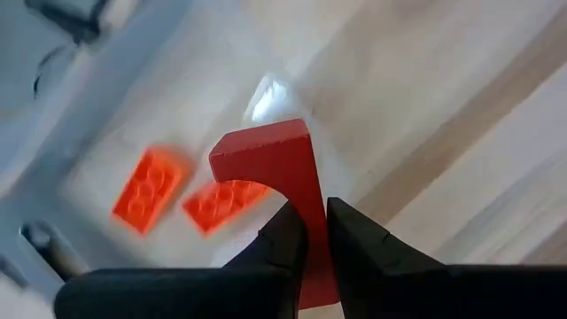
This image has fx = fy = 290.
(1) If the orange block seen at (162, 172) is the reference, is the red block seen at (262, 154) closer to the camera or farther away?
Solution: closer
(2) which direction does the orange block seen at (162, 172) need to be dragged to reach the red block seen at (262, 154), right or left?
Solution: right
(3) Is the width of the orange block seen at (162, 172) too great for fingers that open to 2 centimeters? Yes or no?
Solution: Yes
